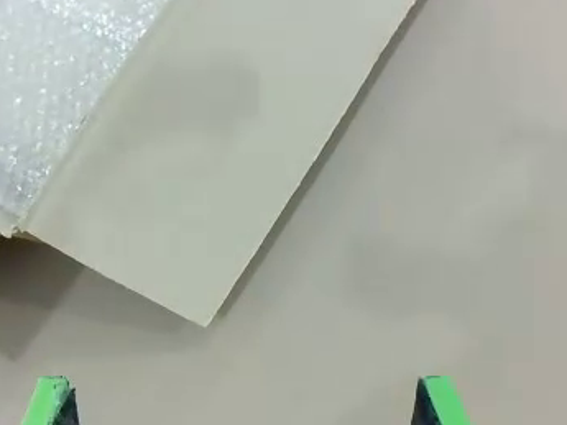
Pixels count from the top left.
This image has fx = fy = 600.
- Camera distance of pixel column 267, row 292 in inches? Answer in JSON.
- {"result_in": 14.7}
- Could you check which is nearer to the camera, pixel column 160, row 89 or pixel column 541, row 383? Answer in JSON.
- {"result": "pixel column 160, row 89"}
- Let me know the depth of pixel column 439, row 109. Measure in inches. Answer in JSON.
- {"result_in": 15.4}
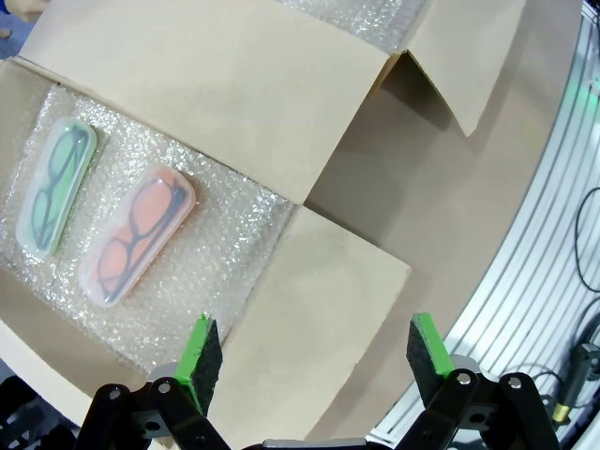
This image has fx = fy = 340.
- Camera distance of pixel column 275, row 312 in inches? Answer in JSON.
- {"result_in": 9.9}
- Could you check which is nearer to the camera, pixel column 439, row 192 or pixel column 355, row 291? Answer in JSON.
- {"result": "pixel column 355, row 291"}
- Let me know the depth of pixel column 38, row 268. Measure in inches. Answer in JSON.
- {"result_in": 13.3}
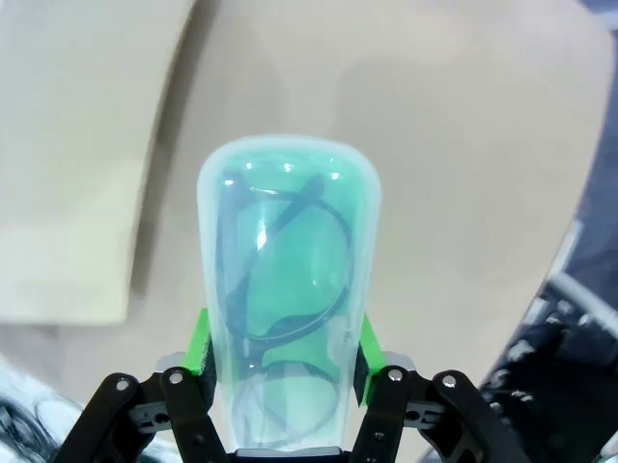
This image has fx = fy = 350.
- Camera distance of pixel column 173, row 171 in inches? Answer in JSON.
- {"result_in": 9.7}
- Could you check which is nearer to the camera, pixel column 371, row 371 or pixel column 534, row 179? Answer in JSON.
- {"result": "pixel column 371, row 371"}
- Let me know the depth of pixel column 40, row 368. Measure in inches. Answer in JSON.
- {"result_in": 12.6}
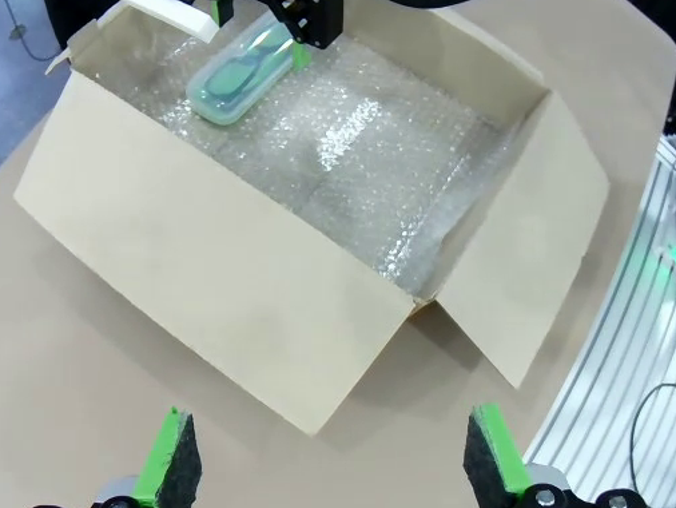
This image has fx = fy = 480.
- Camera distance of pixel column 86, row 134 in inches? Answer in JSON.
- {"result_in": 13.8}
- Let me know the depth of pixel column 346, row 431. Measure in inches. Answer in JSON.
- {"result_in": 15.4}
